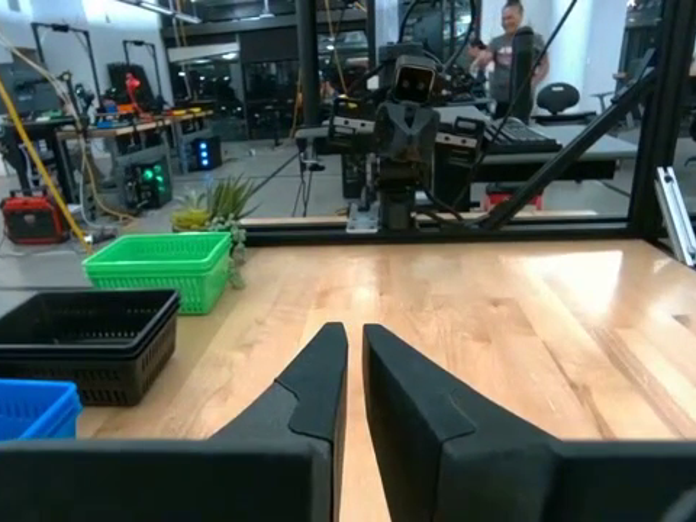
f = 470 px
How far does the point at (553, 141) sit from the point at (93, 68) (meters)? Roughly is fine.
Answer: 4.48 meters
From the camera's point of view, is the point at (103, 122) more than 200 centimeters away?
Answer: Yes
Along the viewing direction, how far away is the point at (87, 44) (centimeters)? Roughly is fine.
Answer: 424 centimeters
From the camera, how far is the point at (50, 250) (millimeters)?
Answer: 3312 millimeters
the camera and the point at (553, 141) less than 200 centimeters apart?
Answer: Yes
